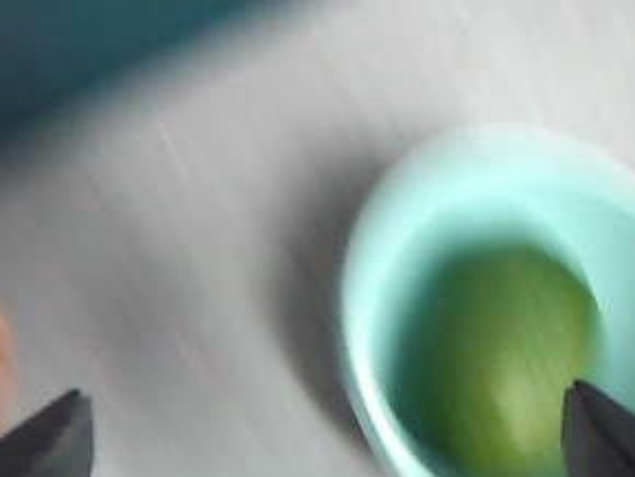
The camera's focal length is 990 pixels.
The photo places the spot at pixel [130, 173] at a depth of 32.5 centimeters.
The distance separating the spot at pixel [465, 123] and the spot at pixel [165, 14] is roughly 11.7 centimeters.
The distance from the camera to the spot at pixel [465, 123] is 36.8 centimeters.
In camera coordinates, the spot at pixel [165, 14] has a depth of 34.7 centimeters.
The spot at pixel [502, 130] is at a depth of 37.2 centimeters.
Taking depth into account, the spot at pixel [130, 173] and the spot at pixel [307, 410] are 9.5 centimeters apart.
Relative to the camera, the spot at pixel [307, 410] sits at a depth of 31.8 centimeters.
